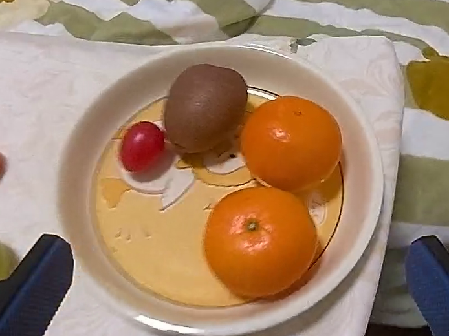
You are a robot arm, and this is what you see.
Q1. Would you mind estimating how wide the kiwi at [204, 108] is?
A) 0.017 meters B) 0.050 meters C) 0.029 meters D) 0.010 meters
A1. B

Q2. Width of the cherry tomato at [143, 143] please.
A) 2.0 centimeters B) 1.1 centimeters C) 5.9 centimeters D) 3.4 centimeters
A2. D

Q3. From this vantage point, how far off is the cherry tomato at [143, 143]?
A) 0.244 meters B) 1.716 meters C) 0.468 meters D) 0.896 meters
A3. A

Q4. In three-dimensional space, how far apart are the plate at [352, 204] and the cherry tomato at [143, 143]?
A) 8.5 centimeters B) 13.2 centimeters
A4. B

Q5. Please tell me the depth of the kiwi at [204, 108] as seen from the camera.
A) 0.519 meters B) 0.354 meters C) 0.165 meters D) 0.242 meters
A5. D

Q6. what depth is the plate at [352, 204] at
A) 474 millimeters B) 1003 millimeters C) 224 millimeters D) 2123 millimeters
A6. C

